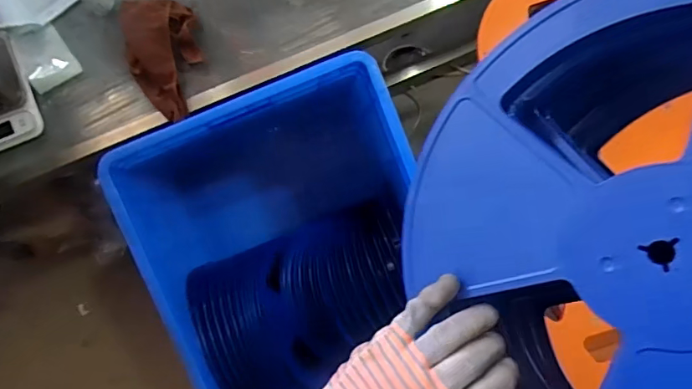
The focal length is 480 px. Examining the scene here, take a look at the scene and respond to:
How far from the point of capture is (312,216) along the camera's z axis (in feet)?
4.12

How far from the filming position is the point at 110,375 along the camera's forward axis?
119.4 cm

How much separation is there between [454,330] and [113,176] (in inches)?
25.17

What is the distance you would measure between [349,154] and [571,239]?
950 millimetres

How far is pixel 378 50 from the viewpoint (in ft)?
4.44

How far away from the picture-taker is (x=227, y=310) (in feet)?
2.84

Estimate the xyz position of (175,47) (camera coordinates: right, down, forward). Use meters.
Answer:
(-0.289, -0.248, 0.831)

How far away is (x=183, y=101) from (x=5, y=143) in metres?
0.30

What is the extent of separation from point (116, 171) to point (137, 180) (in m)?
0.05

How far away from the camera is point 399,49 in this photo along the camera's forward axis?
134.6cm

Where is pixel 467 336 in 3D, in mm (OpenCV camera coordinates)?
(81, 96, 319)

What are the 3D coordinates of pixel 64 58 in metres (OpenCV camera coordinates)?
(-0.489, -0.233, 0.845)

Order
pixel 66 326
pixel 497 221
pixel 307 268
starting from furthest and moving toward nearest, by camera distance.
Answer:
pixel 66 326
pixel 307 268
pixel 497 221

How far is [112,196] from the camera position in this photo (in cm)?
75.5

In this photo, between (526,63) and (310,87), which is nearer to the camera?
(526,63)

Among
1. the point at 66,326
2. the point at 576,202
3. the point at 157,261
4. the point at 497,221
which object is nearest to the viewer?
the point at 576,202

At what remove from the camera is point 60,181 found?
98.6 centimetres

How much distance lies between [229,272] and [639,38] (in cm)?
73.8

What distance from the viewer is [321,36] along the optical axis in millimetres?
898

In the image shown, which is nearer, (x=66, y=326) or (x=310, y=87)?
(x=310, y=87)

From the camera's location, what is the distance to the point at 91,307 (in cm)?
120.6

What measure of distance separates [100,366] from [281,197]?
2.066 feet
